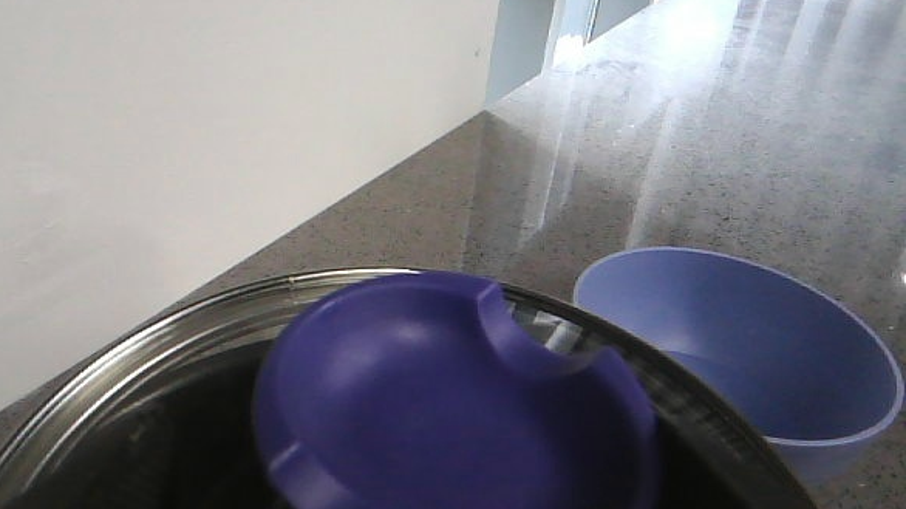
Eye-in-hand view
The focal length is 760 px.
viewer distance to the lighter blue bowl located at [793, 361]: 40.6 cm
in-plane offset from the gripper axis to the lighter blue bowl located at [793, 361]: 20.6 cm right, 12.7 cm down
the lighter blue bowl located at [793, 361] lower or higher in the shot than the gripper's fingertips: higher
